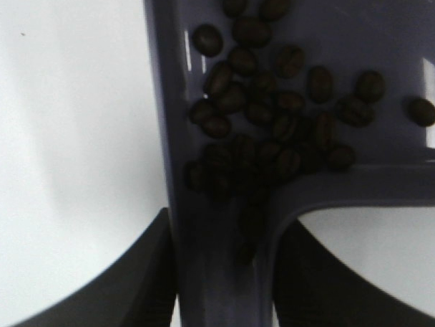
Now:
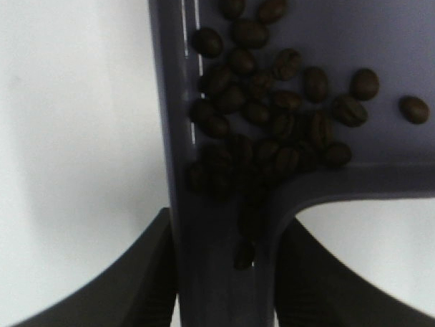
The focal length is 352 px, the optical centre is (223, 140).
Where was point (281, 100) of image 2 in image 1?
moved
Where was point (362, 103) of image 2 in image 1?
moved
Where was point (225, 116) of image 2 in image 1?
moved
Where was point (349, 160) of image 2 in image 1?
moved
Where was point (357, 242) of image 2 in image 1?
out of view
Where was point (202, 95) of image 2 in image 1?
moved
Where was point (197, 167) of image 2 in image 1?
moved
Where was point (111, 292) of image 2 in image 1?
on the gripper
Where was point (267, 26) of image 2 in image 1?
moved
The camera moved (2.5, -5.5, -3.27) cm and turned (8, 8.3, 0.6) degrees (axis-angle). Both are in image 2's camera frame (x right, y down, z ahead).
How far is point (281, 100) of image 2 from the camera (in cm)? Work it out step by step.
Same point in image 1: it moved, so can't triangulate
Depth ≈ 13.3 cm
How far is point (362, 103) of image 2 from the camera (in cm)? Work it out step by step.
Same point in image 1: it moved, so can't triangulate
Depth ≈ 13.7 cm
